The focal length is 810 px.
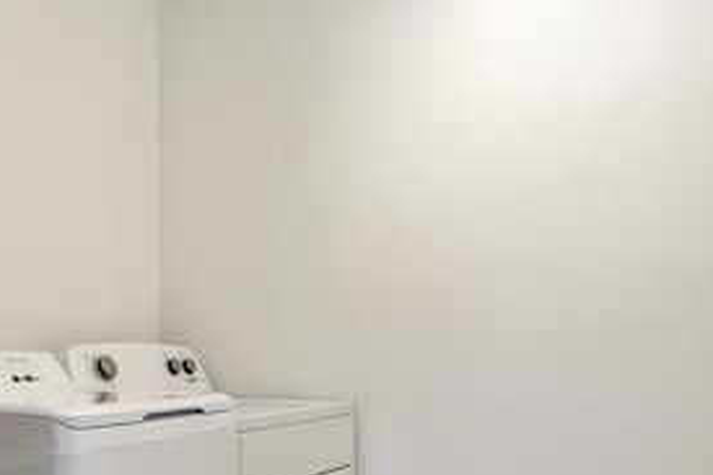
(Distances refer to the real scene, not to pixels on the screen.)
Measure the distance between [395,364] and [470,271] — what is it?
1.16 feet

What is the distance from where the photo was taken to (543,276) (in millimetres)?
2397

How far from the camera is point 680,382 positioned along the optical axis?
2.24m

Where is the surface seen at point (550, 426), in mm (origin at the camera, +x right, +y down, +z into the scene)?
(535, 540, 2328)

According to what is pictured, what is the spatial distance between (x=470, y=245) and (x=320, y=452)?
0.76m

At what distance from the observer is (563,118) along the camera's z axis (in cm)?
244

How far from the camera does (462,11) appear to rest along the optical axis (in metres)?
2.58

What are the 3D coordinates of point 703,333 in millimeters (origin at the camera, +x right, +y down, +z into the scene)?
(879, 264, 2243)

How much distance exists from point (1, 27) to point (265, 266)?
107cm

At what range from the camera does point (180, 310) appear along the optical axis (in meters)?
2.78

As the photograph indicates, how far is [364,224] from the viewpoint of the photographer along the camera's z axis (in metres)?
2.59

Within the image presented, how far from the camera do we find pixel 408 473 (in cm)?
243

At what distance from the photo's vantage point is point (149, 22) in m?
2.90

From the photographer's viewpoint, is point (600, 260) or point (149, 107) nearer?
point (600, 260)

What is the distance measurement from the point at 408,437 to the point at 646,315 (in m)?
0.73

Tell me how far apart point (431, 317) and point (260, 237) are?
0.64 metres

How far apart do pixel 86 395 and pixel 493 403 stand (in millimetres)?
1181

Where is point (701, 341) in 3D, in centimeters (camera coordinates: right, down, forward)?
(87, 28, 224)

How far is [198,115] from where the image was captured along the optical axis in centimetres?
286

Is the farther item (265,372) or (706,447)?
(265,372)
